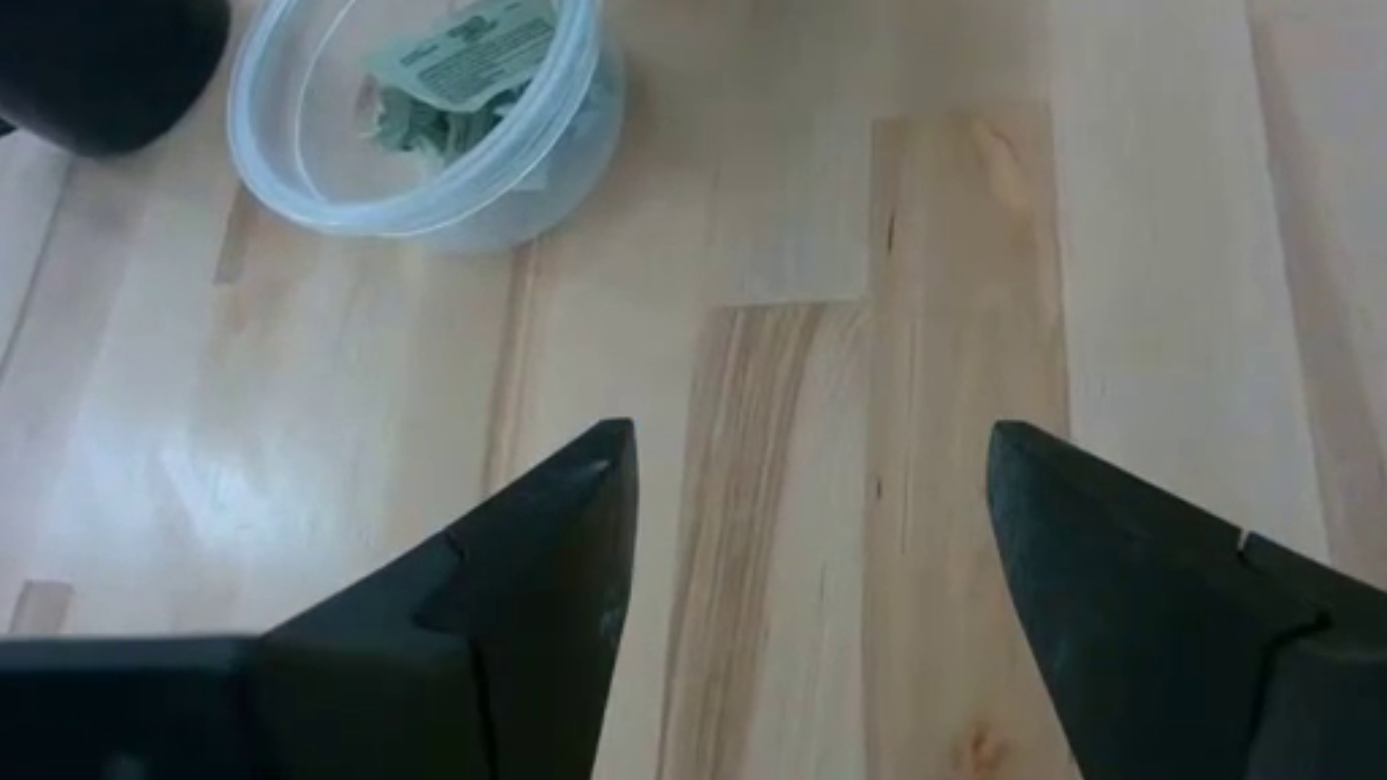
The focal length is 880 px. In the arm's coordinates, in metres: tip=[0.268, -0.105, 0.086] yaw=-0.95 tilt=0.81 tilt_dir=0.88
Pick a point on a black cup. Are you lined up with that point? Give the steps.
Black cup: pixel (44, 9)
Where the gripper would land if it went straight down: (891, 559)
Error right in the image ~ -0.246 m
Error up in the image ~ 0.171 m
Image right, in the arm's axes = (cos(yaw), sin(yaw)) = (cos(-0.95), sin(-0.95)) = (0.582, -0.813)
Image up, in the arm's axes = (-sin(yaw), cos(yaw)) = (0.813, 0.582)
Move = error right * image right + error up * image up = -0.246 * (0.582, -0.813) + 0.171 * (0.813, 0.582) = (-0.004, 0.300) m
Target = tip + move = (0.268, -0.105) + (-0.004, 0.300) = (0.264, 0.195) m
Length of the move = sqrt((-0.004)**2 + 0.300**2) = 0.300 m
Lined up (within 0.02 m)? 0.300 >= 0.02, so no
